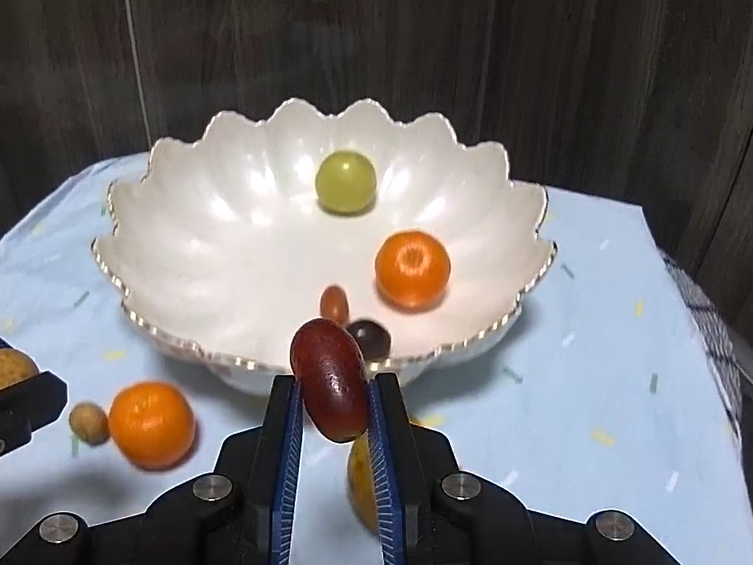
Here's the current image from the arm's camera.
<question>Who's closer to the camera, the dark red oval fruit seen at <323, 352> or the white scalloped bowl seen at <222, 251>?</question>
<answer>The dark red oval fruit.</answer>
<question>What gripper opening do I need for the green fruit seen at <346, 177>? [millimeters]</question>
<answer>46 mm.</answer>
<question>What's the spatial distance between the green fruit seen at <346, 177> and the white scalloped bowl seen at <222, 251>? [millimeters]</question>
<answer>106 mm.</answer>
